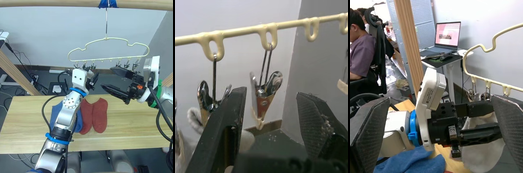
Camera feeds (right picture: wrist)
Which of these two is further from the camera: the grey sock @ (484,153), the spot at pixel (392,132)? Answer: the grey sock @ (484,153)
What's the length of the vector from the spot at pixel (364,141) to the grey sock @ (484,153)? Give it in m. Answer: 0.224 m
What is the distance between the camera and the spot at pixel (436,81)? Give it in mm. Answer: 160 mm
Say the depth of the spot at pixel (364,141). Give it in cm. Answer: 6.4 cm
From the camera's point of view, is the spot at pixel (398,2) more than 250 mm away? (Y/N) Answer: Y
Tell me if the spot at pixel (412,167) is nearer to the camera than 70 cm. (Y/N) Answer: Y
